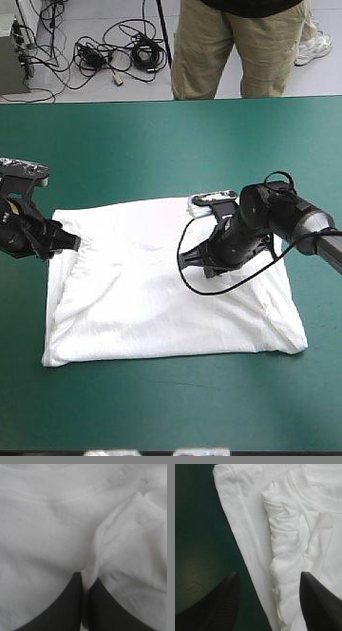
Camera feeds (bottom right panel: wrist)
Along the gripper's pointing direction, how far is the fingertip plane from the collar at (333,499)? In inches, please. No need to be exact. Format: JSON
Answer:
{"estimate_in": 7}
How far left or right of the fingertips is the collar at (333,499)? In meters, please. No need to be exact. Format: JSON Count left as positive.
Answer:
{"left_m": -0.10}
